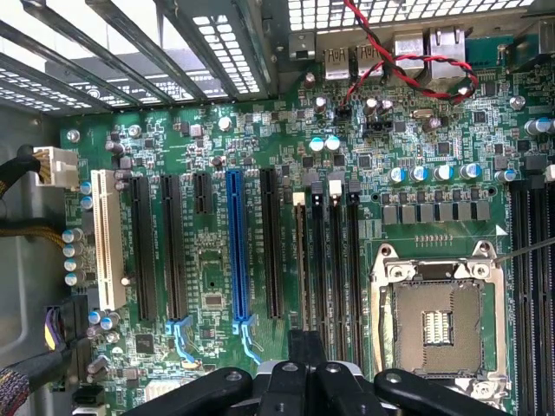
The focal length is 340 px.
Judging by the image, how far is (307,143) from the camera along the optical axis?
0.680 feet

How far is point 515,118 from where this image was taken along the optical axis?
195 millimetres

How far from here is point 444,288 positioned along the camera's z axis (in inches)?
7.88

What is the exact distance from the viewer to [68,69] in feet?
0.50

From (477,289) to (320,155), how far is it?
121mm

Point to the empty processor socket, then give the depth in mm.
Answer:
(438, 325), 202 mm

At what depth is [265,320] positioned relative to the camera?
8.40 inches

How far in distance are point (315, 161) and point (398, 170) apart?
0.05 metres

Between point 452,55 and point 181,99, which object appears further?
point 181,99

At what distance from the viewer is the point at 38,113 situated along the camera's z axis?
8.29 inches

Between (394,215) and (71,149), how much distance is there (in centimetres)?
20.8

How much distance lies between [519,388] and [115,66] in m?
0.28

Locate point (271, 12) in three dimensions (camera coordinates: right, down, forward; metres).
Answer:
(-0.002, -0.089, 0.150)

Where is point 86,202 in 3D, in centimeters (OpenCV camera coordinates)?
(-12.0, -0.6, 21.3)

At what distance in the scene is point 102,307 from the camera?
0.674ft

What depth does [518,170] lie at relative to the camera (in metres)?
0.20

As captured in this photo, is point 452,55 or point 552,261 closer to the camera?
point 452,55
